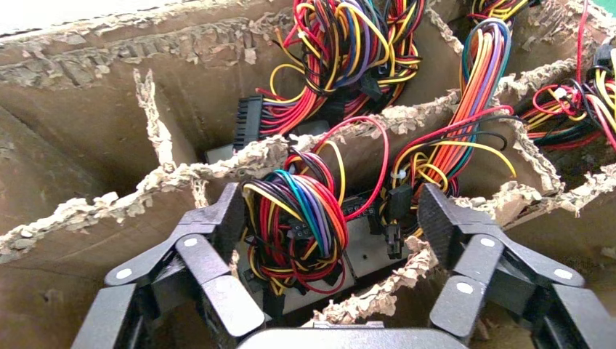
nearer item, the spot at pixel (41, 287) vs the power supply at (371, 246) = spot at pixel (41, 287)
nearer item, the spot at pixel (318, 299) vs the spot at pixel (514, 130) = spot at pixel (514, 130)
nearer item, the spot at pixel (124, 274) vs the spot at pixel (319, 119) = spot at pixel (124, 274)
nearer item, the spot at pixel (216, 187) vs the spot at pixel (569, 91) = spot at pixel (216, 187)
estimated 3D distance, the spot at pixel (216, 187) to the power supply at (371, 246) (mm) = 156
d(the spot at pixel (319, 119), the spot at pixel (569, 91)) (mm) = 162
